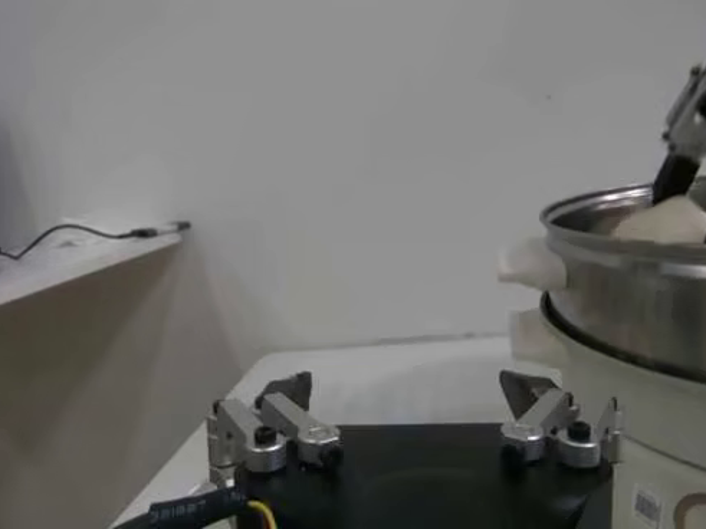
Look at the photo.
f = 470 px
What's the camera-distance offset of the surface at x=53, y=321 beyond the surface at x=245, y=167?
approximately 12.8 centimetres
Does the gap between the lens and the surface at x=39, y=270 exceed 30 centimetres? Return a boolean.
true
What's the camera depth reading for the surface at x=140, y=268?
approximately 77.6 centimetres
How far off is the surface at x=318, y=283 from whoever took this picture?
approximately 72.4 centimetres
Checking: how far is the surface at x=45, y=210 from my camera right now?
approximately 78.9 centimetres
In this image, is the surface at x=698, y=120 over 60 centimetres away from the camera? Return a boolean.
false
